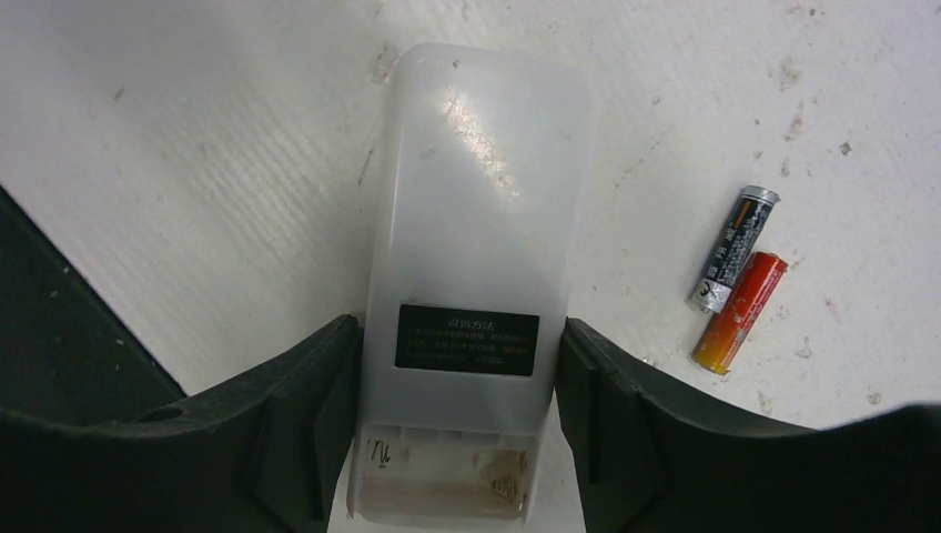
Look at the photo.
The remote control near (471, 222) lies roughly 0.040 metres from the fingertips.
